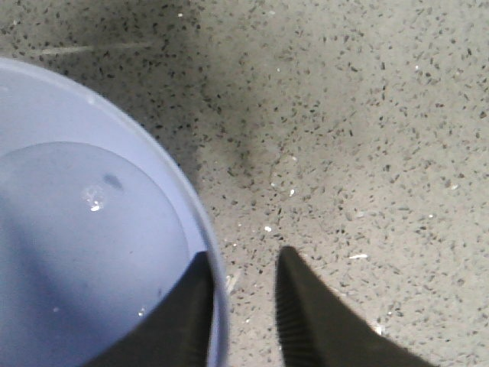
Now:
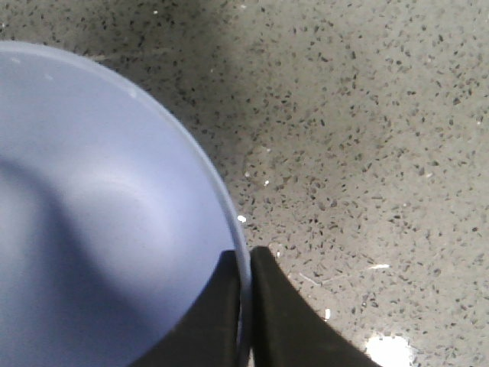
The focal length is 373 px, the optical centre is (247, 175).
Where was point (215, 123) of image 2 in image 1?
[242, 131]
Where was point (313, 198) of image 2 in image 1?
[340, 208]
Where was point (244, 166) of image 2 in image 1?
[270, 175]
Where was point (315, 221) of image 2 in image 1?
[341, 231]
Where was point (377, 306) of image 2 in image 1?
[401, 315]
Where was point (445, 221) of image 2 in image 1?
[470, 232]
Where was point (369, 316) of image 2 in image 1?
[394, 325]
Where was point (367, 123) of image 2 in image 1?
[395, 134]
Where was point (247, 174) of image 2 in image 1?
[273, 184]
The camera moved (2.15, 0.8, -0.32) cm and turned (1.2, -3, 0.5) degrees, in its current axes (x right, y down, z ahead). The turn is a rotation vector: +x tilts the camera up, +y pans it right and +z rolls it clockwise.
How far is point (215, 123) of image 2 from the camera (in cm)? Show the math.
Same point in image 1: (242, 131)
Lens distortion: small
Corrected for the turn = (242, 131) rotated by (-1.2, 3, -0.5) degrees = (261, 139)
Disparity in x = 261 - 215 = 46 px
Pixels from centre = 261 - 247 = 14 px
Depth = (focal length * move right - pixels from centre * move ahead) / disparity = (373 * 2.15 - 14 * (-0.32)) / 46 = (801.95 - (-4.48)) / 46 = 806.43 / 46 = 17.5 cm
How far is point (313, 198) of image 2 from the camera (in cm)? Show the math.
Same point in image 1: (340, 208)
Lens distortion: small
Corrected for the turn = (340, 208) rotated by (-1.2, 3, -0.5) degrees = (362, 216)
Disparity in x = 362 - 313 = 49 px
Pixels from centre = 362 - 247 = 115 px
Depth = (focal length * move right - pixels from centre * move ahead) / disparity = (373 * 2.15 - 115 * (-0.32)) / 49 = (801.95 - (-36.8)) / 49 = 838.75 / 49 = 17.1 cm
